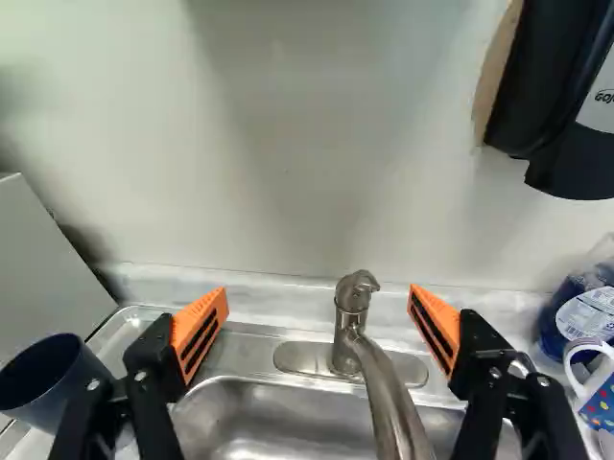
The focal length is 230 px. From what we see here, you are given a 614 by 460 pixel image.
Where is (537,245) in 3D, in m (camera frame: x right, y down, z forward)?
(0.338, 0.012, 0.342)

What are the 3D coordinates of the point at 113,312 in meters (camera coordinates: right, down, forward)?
(-0.418, 0.155, 0.469)

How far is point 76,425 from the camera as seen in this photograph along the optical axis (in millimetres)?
83

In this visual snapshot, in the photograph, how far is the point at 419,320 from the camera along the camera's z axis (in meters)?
0.161

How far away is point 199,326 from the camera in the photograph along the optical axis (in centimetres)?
13.7

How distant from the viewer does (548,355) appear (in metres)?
0.364

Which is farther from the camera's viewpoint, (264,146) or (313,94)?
(264,146)

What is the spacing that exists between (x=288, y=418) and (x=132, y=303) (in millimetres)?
415

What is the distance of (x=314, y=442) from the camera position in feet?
1.427

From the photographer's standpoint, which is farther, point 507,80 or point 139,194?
point 139,194

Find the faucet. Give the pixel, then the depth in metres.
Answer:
(386, 395), 0.177 metres

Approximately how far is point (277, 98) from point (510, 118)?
258mm

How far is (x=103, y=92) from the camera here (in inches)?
11.99

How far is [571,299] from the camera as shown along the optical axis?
1.027 feet

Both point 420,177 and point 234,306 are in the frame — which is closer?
point 420,177

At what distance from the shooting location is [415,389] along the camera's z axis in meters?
0.358

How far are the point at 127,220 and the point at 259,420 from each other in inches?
18.00

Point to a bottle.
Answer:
(580, 311)

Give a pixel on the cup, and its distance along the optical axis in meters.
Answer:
(58, 383), 0.220 meters

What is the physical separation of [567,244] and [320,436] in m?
0.526
